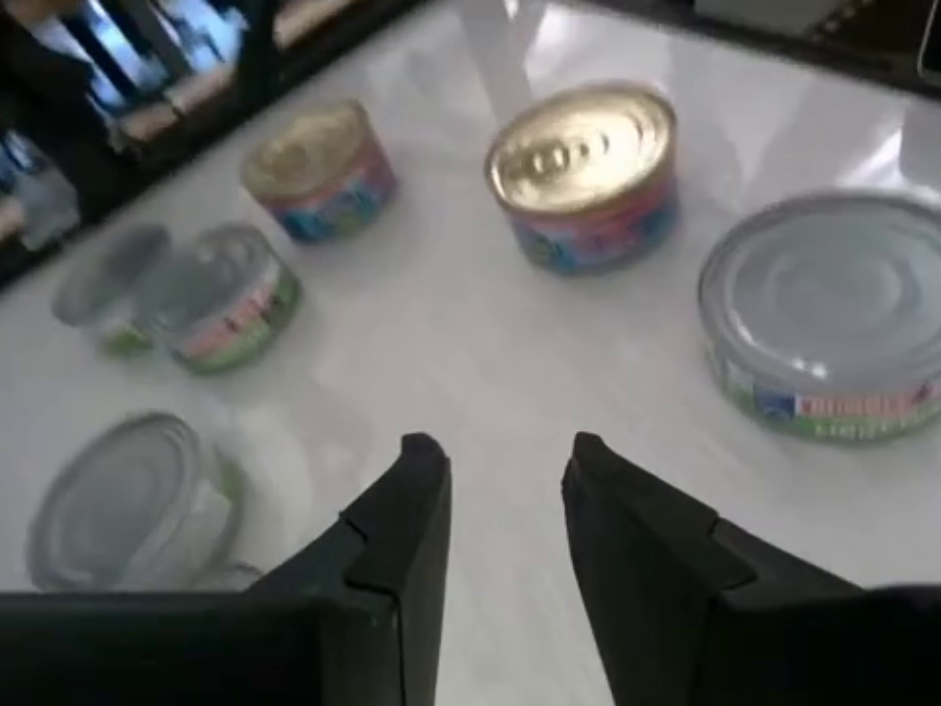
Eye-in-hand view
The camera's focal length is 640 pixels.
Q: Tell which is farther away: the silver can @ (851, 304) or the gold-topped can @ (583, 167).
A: The gold-topped can.
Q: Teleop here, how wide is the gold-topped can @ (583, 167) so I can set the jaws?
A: 3.1 inches.
